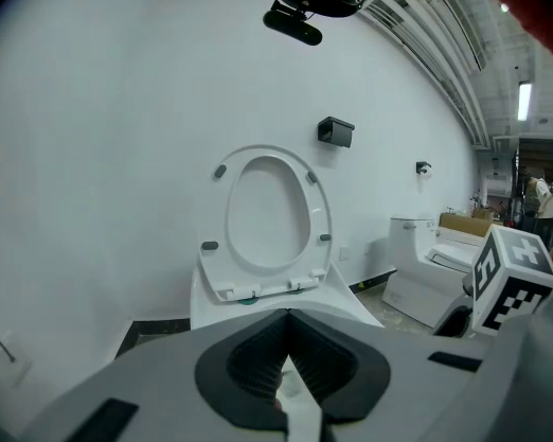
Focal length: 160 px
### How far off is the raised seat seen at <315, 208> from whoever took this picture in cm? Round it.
~47 centimeters

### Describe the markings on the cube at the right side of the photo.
The cube has black-and-white square marker patterns on its faces.

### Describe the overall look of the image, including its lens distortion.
The image is fairly evenly lit with a cool tint, and it has a wide-angle, fisheye-like distortion.

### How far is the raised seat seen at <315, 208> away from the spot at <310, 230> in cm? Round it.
~7 centimeters

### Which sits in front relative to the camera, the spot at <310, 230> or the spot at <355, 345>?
the spot at <355, 345>

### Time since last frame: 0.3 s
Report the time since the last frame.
0.3 s

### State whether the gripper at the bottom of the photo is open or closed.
The gripper's jaws look at least partly open, with a gap between them that widens toward the camera.

